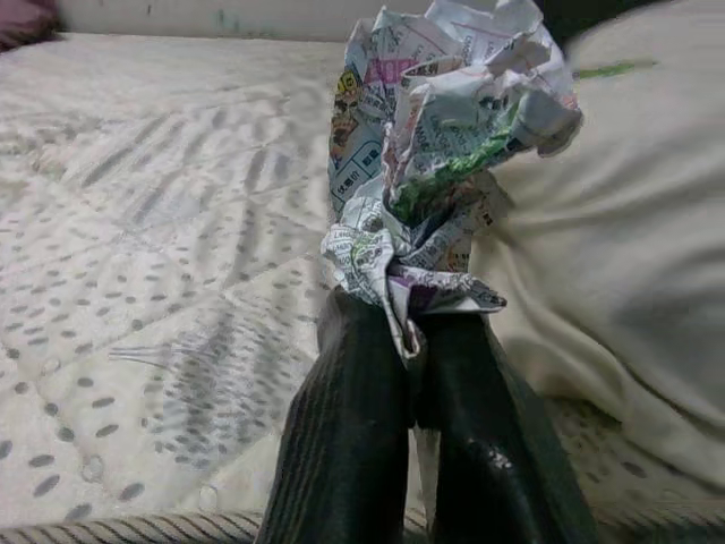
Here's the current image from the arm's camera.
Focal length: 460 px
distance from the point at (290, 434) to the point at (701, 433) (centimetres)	19
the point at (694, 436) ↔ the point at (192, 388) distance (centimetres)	21
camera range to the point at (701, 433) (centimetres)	18
